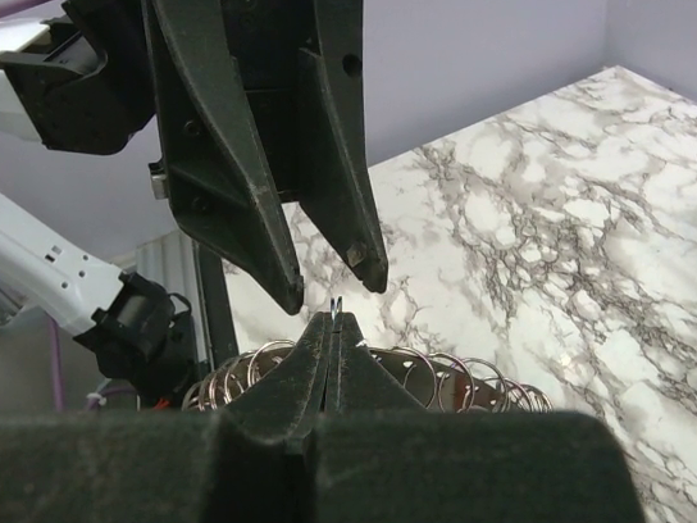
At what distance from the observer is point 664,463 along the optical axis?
397 millimetres

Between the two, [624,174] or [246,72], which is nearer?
[246,72]

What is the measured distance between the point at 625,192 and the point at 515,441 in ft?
2.210

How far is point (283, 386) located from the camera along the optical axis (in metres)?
0.090

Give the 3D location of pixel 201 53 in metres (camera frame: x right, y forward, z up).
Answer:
(-0.046, 0.156, 0.065)

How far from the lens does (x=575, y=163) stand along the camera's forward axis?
672 mm

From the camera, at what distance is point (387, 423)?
0.033 meters

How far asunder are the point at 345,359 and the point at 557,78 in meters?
0.885

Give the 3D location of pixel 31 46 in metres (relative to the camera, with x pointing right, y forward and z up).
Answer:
(-0.178, 0.280, 0.120)

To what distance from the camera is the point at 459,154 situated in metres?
0.756

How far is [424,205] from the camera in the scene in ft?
2.274

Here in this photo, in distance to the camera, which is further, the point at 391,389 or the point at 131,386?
the point at 131,386

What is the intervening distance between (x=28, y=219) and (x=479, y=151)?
0.579 metres

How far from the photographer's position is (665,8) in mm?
689

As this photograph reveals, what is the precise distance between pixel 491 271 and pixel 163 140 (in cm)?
46.7

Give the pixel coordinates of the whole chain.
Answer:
(410, 382)

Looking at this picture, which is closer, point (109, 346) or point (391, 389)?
point (391, 389)

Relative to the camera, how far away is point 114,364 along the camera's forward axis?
501 millimetres
